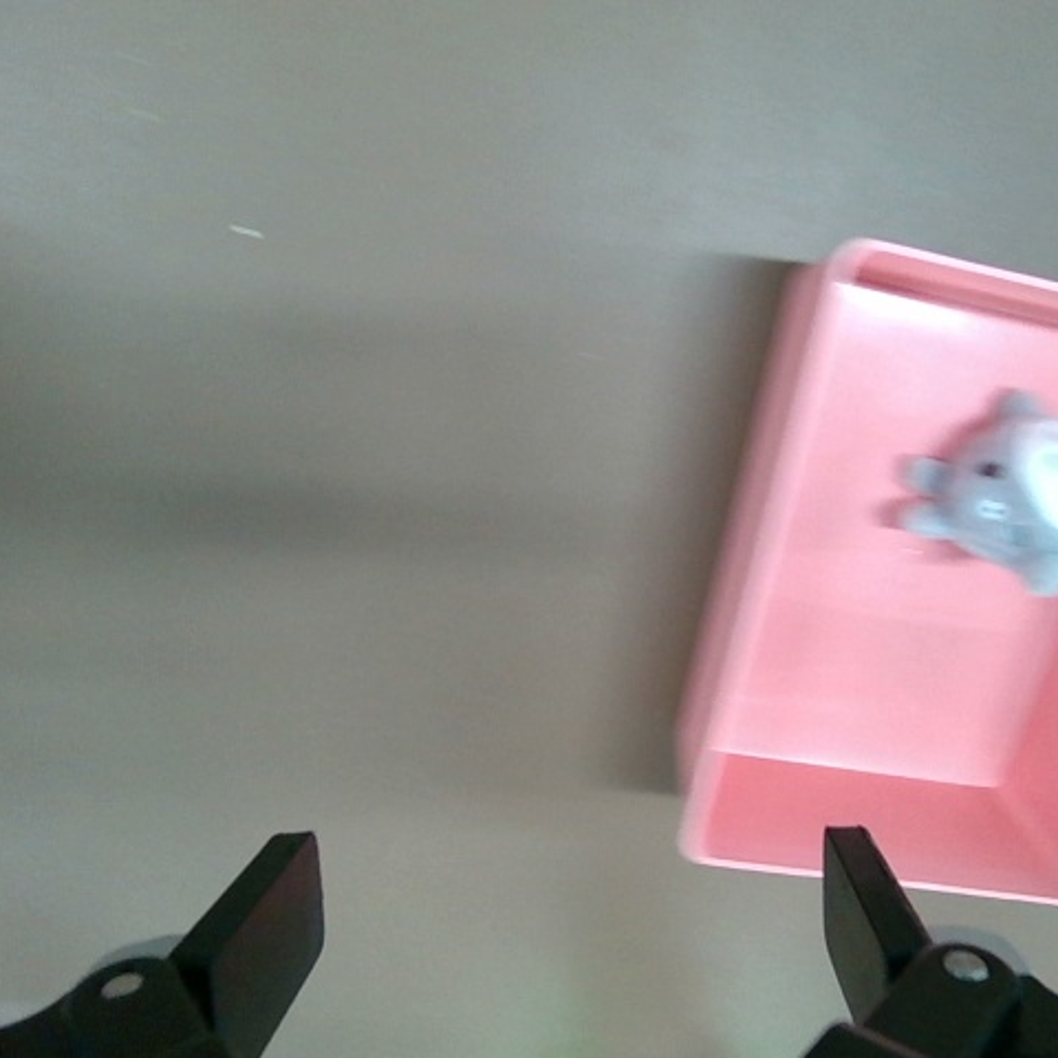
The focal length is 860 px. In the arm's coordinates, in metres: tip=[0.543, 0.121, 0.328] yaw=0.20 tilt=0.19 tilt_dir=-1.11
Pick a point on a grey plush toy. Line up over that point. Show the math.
Grey plush toy: pixel (1032, 497)
Spot straight below the gripper: (573, 466)
Offset right in the image ≈ 0.233 m
Offset up in the image ≈ -0.007 m
Image right, in the arm's axes = (cos(yaw), sin(yaw)) = (cos(0.20), sin(0.20)) = (0.980, 0.199)
Image up, in the arm's axes = (-sin(yaw), cos(yaw)) = (-0.199, 0.980)
Move = offset right * image right + offset up * image up = 0.233 * (0.980, 0.199) + (-0.007) * (-0.199, 0.980) = (0.230, 0.040) m
Target = tip + move = (0.543, 0.121) + (0.230, 0.040) = (0.773, 0.161) m
Distance to move = sqrt(0.230^2 + 0.040^2) = 0.233 m
Lined up to begin with (within 0.02 m)? 0.233 >= 0.02, so no
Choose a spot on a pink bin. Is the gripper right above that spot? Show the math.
Pink bin: pixel (884, 684)
Spot straight below the gripper: (573, 466)
Offset right in the image ≈ 0.192 m
Offset up in the image ≈ -0.147 m
Image right, in the arm's axes = (cos(yaw), sin(yaw)) = (cos(0.20), sin(0.20)) = (0.980, 0.199)
Image up, in the arm's axes = (-sin(yaw), cos(yaw)) = (-0.199, 0.980)
Move = offset right * image right + offset up * image up = 0.192 * (0.980, 0.199) + (-0.147) * (-0.199, 0.980) = (0.217, -0.106) m
Target = tip + move = (0.543, 0.121) + (0.217, -0.106) = (0.760, 0.015) m
Distance to move = sqrt(0.217^2 + (-0.106)^2) = 0.242 m
Lined up (within 0.02 m)? 0.242 >= 0.02, so no
